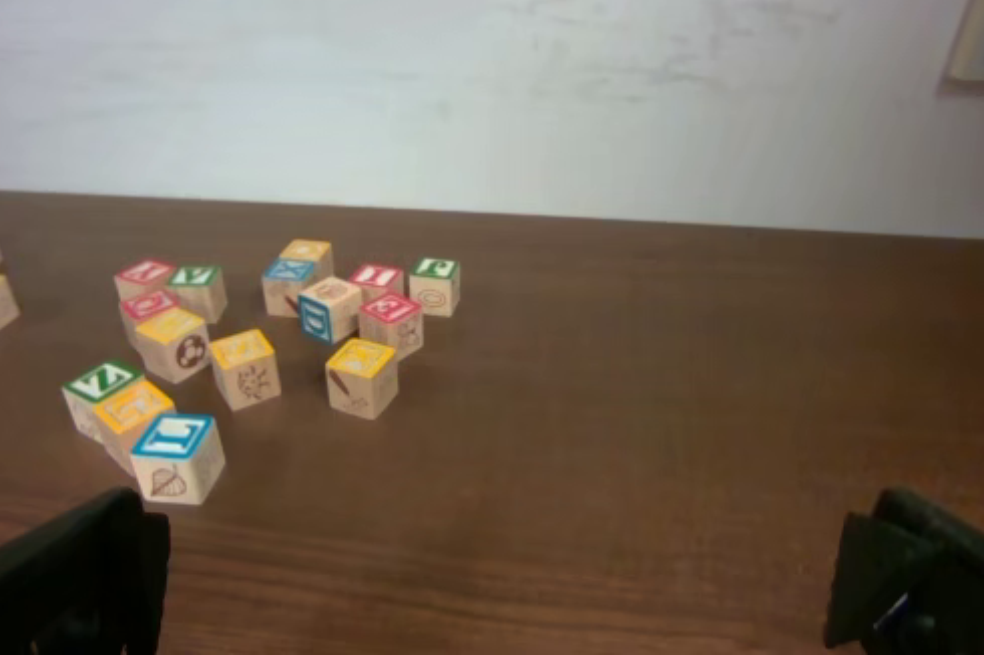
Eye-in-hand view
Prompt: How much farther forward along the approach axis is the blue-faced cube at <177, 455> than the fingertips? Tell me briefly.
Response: 16.8 centimetres in the pointing direction.

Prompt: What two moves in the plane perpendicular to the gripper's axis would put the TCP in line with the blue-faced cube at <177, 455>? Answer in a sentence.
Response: It's 13.5 centimetres left and 12.2 centimetres down in the gripper's frame.

